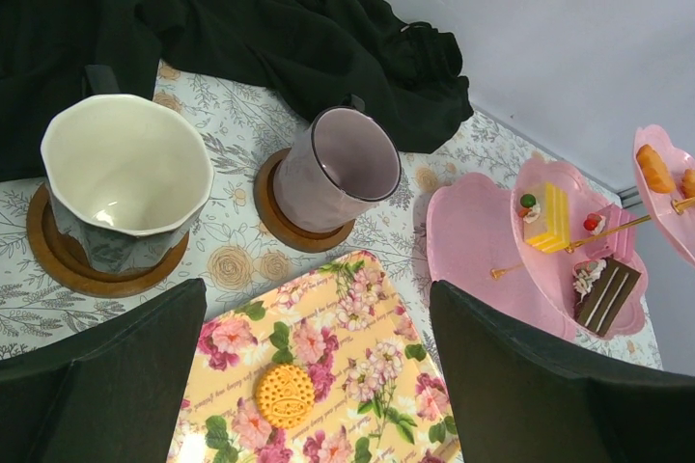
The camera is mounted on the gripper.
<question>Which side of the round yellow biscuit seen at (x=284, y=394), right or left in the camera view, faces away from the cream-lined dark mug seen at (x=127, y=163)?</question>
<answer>right</answer>
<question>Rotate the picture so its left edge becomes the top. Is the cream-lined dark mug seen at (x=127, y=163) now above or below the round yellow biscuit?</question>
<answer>above</answer>
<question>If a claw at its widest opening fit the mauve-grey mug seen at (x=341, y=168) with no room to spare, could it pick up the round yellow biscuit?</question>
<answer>yes</answer>
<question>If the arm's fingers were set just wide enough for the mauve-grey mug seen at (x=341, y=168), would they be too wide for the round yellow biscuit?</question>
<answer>yes</answer>
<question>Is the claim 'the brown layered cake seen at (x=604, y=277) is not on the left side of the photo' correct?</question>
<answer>yes</answer>
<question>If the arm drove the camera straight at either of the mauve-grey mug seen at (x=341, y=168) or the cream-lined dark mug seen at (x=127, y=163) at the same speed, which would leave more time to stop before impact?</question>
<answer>the mauve-grey mug</answer>
